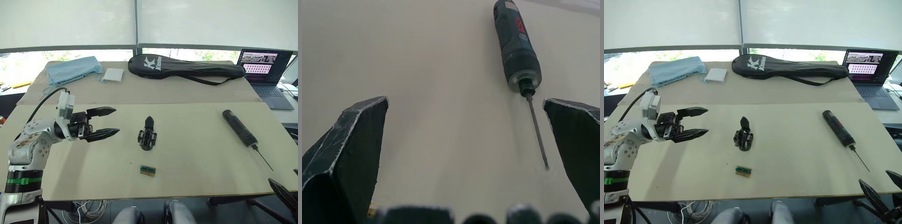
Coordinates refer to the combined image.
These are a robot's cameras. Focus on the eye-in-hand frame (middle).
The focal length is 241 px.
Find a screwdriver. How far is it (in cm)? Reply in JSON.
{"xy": [516, 45], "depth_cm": 27.6}
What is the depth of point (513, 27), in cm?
30.4
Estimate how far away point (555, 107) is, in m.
0.096
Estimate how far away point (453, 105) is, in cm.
24.6
